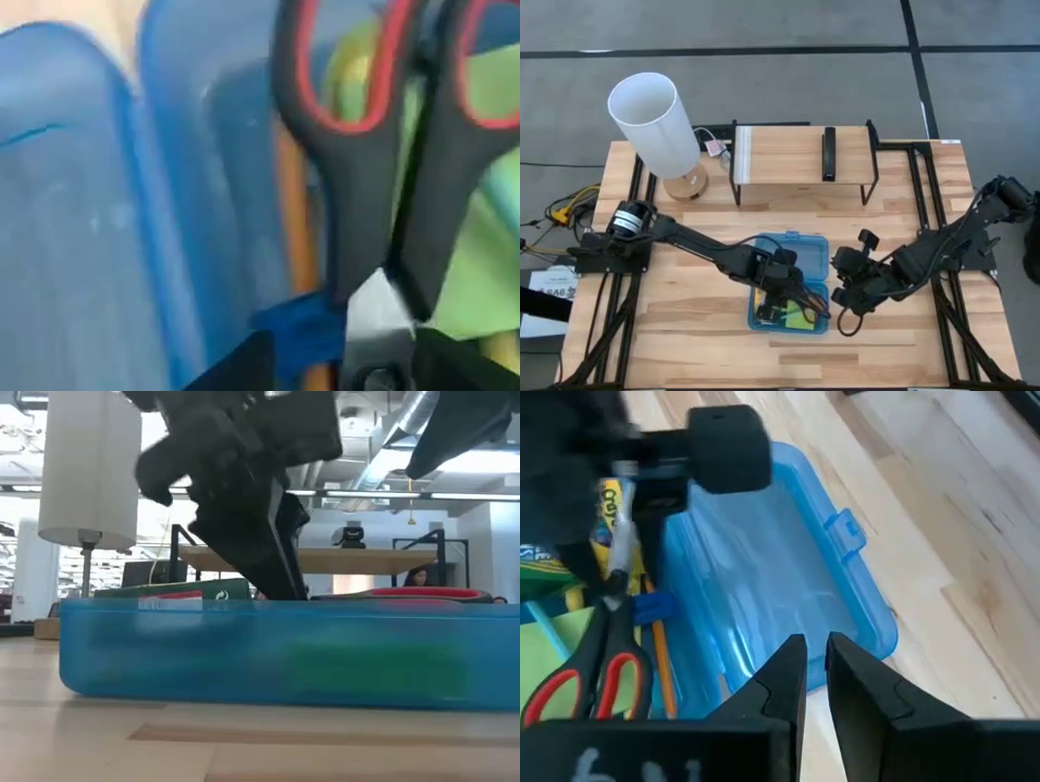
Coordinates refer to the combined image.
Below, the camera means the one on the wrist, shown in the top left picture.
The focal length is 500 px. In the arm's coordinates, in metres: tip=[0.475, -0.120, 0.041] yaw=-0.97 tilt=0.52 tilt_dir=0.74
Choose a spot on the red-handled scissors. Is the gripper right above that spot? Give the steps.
Red-handled scissors: pixel (362, 187)
Spot straight below the gripper: (344, 352)
Error right in the picture ≈ 0.005 m
Error up in the picture ≈ 0.035 m
Picture right, in the arm's axes = (cos(yaw), sin(yaw)) = (cos(-0.97), sin(-0.97)) = (0.565, -0.825)
Picture up, in the arm's axes = (-sin(yaw), cos(yaw)) = (0.825, 0.565)
Move = error right × picture right + error up × picture up = 0.005 × (0.565, -0.825) + 0.035 × (0.825, 0.565) = (0.032, 0.016) m
Target = tip + move = (0.475, -0.120) + (0.032, 0.016) = (0.507, -0.104) m
Length of the move = √(0.032² + 0.016²) = 0.036 m
Lined up (within 0.02 m)? 0.036 ≥ 0.02, so no
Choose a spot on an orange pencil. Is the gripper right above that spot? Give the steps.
Orange pencil: pixel (297, 237)
Spot straight below the gripper: (344, 352)
Error right in the picture ≈ -0.012 m
Error up in the picture ≈ 0.032 m
Picture right, in the arm's axes = (cos(yaw), sin(yaw)) = (cos(-0.97), sin(-0.97)) = (0.565, -0.825)
Picture up, in the arm's axes = (-sin(yaw), cos(yaw)) = (0.825, 0.565)
Move = error right × picture right + error up × picture up = -0.012 × (0.565, -0.825) + 0.032 × (0.825, 0.565) = (0.020, 0.028) m
Target = tip + move = (0.475, -0.120) + (0.020, 0.028) = (0.495, -0.092) m
Length of the move = √(0.020² + 0.028²) = 0.034 m
Lined up (within 0.02 m)? 0.034 ≥ 0.02, so no
